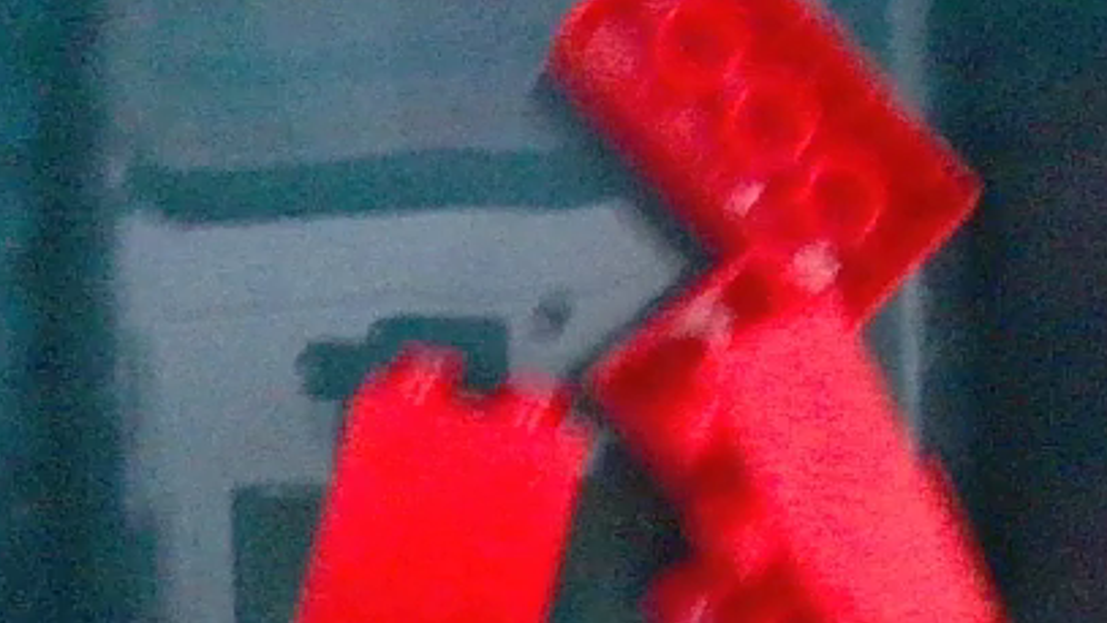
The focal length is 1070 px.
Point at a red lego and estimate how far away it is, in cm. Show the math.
Location: (708, 63)
Edges: (674, 205), (851, 43)
Apparent size = √((851 - 674)² + (205 - 43)²) = 240 px
Actual size ≈ 3.7 cm
Depth = focal length · actual size / apparent size = 1070 · 3.7 / 240 = 16.5 cm
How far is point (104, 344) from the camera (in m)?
0.158
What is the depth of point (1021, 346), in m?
0.176
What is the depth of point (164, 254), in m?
0.164
